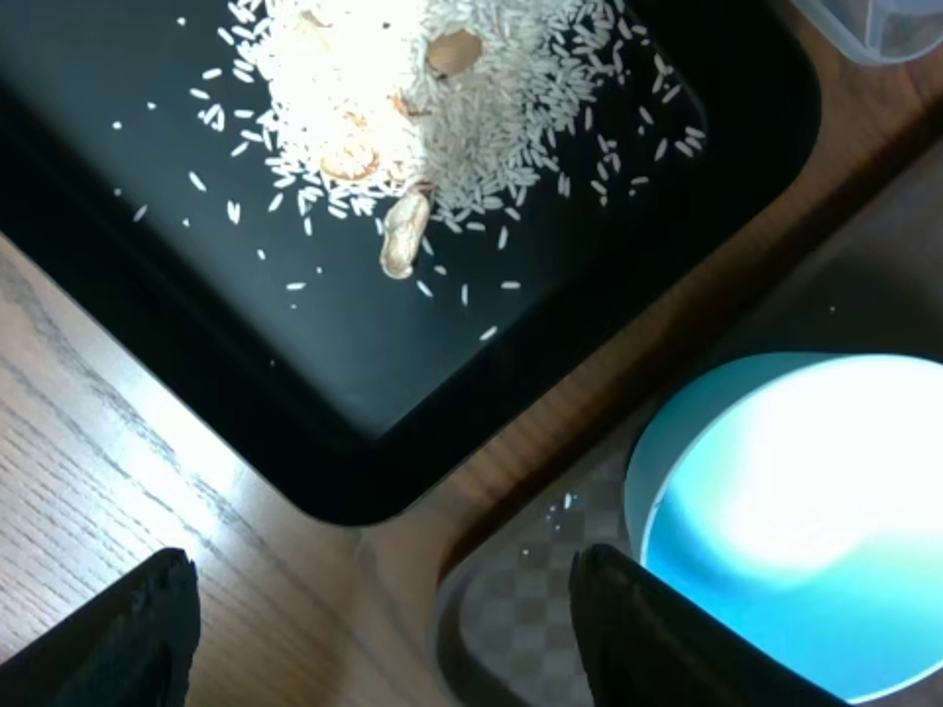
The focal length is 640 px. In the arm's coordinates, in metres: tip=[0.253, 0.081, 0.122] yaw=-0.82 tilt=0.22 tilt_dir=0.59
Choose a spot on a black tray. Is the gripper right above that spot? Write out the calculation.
Black tray: at (350, 385)
Spot straight below the gripper: (365, 360)
Gap right in the image ≈ -0.005 m
Gap up in the image ≈ -0.009 m
Image right, in the arm's axes = (cos(yaw), sin(yaw)) = (cos(-0.82), sin(-0.82)) = (0.682, -0.731)
Image up, in the arm's axes = (-sin(yaw), cos(yaw)) = (0.731, 0.682)
Move = gap right · image right + gap up · image up = -0.005 · (0.682, -0.731) + (-0.009) · (0.731, 0.682) = (-0.010, -0.002) m
New position = tip + move = (0.253, 0.081) + (-0.010, -0.002) = (0.243, 0.079) m
Length of the move = √((-0.010)² + (-0.002)²) = 0.010 m
Lined up (within 0.02 m)? 0.010 < 0.02, so yes
